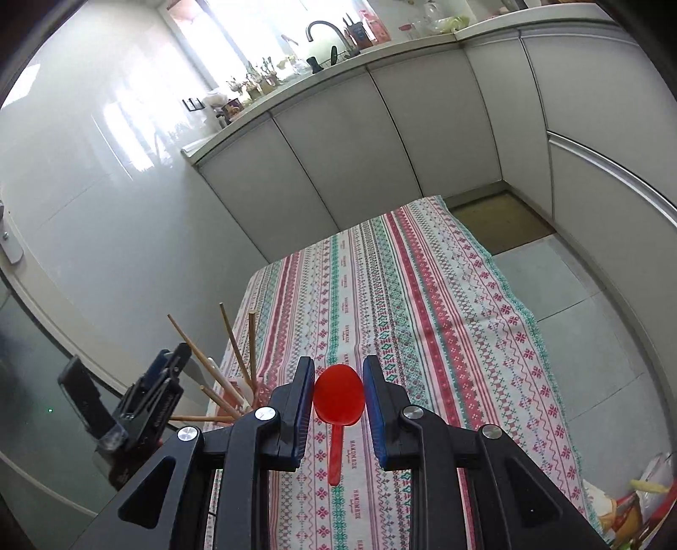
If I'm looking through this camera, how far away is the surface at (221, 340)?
83.4cm

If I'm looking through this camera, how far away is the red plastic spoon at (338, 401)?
12.1cm

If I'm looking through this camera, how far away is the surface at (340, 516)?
24.5cm

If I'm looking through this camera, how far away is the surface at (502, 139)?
75.9cm

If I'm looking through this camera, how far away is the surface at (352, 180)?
100.1cm

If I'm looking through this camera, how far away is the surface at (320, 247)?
71.6cm

